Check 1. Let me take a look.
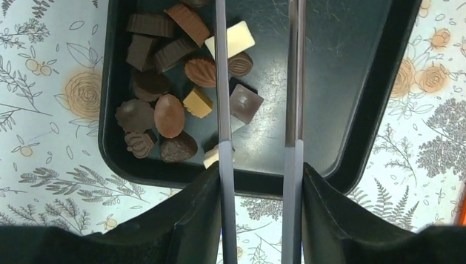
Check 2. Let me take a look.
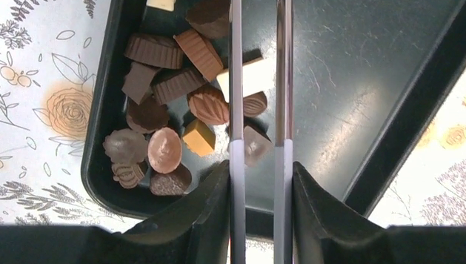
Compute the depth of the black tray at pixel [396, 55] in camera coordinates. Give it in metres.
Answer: 0.23
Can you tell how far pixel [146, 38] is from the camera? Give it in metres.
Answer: 0.20
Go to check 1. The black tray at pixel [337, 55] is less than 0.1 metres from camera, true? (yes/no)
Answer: no
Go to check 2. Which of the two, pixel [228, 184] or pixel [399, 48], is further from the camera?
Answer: pixel [399, 48]
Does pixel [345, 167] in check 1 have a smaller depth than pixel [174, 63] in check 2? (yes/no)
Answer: no
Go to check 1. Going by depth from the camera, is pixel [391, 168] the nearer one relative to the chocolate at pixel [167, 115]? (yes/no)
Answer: no
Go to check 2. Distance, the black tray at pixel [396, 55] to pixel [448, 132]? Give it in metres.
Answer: 0.10
